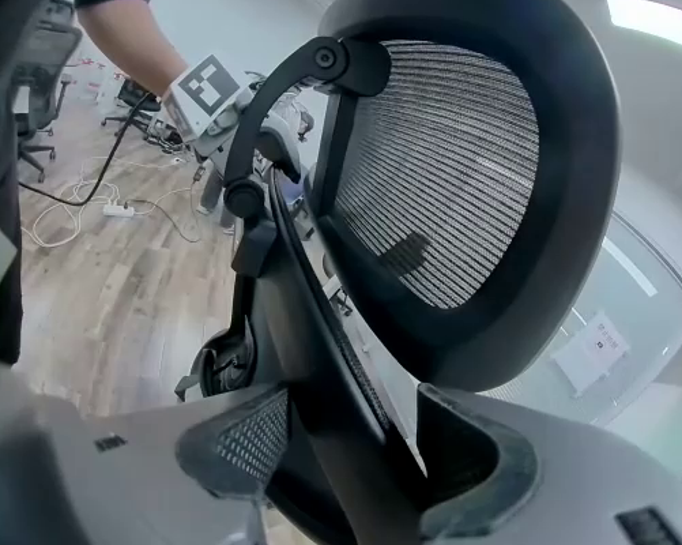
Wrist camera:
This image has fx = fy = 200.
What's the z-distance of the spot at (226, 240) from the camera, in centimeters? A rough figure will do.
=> 148 cm
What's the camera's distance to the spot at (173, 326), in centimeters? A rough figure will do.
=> 82 cm
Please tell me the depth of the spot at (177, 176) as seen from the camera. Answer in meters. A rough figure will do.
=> 1.61 m
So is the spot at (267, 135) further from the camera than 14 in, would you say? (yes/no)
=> no
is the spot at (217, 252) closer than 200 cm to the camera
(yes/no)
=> yes
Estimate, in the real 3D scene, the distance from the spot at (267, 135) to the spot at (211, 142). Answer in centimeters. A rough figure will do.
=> 8 cm
